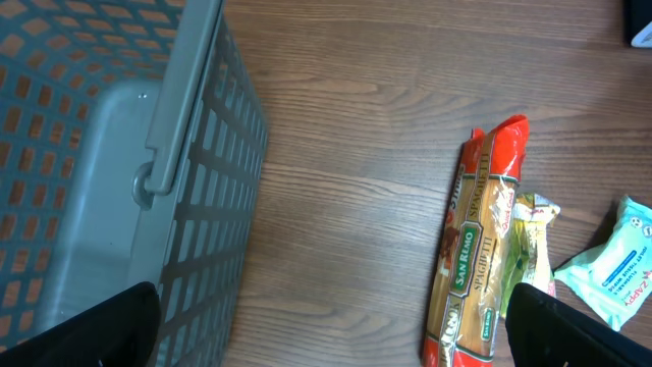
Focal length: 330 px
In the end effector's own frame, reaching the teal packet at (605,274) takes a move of 11.7 inches right, 6.6 inches down and 8.0 inches forward.
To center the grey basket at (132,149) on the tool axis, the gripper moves 10.3 inches left and 3.1 inches down.
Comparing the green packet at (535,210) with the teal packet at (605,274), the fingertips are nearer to the green packet.
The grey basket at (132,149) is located 17.4 inches from the end effector's fingertips.
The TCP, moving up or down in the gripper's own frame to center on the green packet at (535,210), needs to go 4.1 inches down.
